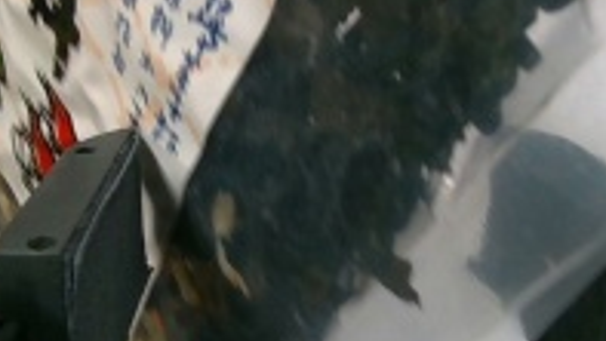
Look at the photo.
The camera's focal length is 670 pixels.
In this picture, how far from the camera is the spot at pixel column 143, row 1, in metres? 0.113 metres
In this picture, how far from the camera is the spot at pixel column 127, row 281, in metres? 0.092 metres
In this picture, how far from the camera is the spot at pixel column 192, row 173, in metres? 0.113 metres
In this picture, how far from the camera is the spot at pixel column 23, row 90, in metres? 0.143 metres
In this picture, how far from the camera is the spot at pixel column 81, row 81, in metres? 0.130 metres
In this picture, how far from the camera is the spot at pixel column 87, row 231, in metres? 0.074 metres
